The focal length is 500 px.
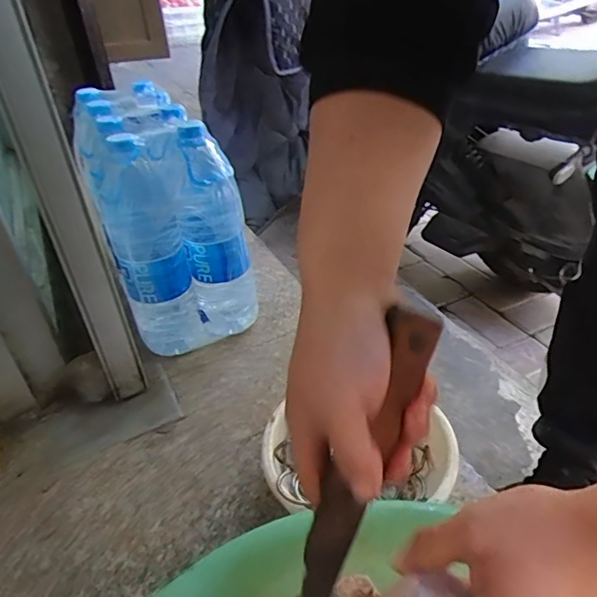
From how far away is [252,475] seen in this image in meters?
0.562

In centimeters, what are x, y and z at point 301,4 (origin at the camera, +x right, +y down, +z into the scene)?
(0.6, -63.4, 108.2)

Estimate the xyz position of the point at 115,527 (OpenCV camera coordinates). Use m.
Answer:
(-0.191, 0.239, 0.522)

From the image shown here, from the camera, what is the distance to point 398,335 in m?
0.257

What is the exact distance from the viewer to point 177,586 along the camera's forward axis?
331 millimetres

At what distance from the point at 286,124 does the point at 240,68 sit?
10.79 inches

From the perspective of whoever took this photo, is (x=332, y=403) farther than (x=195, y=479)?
No

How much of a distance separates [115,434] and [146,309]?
6.73 inches

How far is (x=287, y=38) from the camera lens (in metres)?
1.097

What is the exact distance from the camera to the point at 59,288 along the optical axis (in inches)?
31.33

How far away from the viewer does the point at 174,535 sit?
1.684 feet

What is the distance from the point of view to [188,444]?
605 millimetres

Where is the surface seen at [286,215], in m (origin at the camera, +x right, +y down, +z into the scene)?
(-0.037, -0.250, 1.515)

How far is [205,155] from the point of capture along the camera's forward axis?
618 millimetres

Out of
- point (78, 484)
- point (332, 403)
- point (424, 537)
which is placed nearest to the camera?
point (332, 403)

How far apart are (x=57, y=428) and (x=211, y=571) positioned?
379mm

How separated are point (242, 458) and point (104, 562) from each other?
0.171 meters

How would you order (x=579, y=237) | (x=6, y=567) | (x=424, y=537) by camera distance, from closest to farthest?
(x=424, y=537) < (x=6, y=567) < (x=579, y=237)

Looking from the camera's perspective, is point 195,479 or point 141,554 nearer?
point 141,554

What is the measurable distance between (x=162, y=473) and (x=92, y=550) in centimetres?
10.1

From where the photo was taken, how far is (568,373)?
59.5 cm

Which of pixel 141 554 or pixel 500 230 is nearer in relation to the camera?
pixel 141 554

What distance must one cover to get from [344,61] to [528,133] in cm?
85.9
